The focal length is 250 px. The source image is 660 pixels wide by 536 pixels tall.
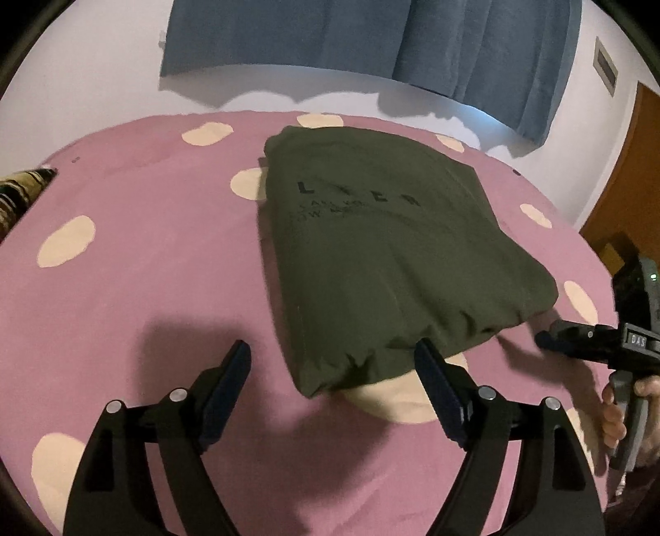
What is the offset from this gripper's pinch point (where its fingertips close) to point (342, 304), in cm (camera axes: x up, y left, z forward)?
(2.0, -0.6, 0.0)

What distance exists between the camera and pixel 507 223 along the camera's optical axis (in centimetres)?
36.3

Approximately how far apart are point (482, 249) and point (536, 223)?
0.404m

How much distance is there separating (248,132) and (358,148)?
264 millimetres

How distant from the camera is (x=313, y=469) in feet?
0.363

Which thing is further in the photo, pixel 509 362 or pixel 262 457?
pixel 509 362

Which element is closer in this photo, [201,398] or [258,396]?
[201,398]

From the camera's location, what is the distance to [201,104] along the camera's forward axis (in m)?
0.572

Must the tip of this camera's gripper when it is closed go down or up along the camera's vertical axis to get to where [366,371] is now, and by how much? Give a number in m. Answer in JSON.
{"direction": "down", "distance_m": 0.023}

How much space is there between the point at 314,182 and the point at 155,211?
0.186 meters

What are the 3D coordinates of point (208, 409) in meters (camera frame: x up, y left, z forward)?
(-0.042, 0.039, 0.065)

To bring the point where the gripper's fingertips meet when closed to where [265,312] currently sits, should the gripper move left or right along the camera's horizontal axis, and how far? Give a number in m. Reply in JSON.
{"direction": "left", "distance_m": 0.048}

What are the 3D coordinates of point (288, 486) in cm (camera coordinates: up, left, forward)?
(-11.3, 2.3, 10.1)

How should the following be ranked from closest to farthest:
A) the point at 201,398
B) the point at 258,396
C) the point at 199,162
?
1. the point at 201,398
2. the point at 258,396
3. the point at 199,162

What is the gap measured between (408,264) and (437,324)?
0.042m

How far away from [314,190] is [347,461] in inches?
7.59

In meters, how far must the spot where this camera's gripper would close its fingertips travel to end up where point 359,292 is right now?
0.030

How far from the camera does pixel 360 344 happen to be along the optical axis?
4.69 inches

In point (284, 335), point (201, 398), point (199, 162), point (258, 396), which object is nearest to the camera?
point (201, 398)

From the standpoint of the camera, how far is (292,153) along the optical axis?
0.809 ft

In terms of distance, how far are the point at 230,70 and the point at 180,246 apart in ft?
2.222

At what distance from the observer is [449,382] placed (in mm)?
78

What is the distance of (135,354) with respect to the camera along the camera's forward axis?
5.10 inches

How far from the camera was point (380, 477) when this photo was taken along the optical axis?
4.35 inches

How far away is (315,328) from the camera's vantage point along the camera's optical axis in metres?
0.131

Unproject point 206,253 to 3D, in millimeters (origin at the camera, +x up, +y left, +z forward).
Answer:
(21, 111, 205)
